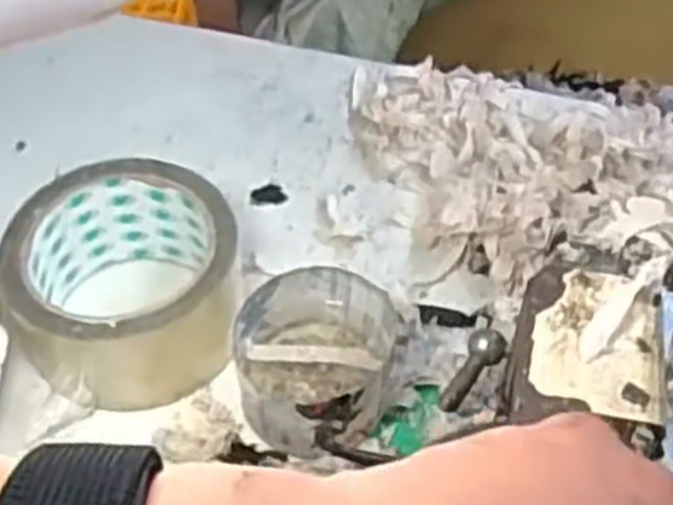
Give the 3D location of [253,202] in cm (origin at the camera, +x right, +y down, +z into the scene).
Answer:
(-4.4, -2.7, 53.4)

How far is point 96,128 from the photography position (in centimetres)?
56.7

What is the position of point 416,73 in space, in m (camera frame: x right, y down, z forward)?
(0.047, -0.107, 0.583)

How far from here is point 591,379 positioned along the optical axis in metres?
0.30

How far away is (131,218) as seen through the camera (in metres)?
0.48

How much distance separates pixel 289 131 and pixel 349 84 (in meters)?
0.05

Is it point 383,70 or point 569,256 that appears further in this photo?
point 383,70

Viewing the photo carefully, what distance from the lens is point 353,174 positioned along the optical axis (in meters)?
0.54

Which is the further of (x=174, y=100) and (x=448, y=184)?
(x=174, y=100)

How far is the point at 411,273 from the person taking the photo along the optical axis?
19.86 inches

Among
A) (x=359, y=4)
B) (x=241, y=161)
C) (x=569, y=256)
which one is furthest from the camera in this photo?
(x=359, y=4)

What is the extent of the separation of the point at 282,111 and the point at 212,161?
0.182ft

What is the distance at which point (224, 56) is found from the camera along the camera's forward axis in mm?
591

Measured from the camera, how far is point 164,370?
17.85 inches

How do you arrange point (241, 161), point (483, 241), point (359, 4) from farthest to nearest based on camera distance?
1. point (359, 4)
2. point (241, 161)
3. point (483, 241)

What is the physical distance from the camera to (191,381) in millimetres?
462

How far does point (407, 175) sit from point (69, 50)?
8.49 inches

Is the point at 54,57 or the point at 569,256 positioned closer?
the point at 569,256

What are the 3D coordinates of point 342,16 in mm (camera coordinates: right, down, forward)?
(5, -208, 866)

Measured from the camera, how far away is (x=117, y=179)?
1.513 feet

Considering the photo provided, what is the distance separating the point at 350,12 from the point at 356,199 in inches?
15.14

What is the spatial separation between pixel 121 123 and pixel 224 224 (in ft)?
0.50

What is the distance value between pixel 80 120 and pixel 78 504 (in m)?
0.43
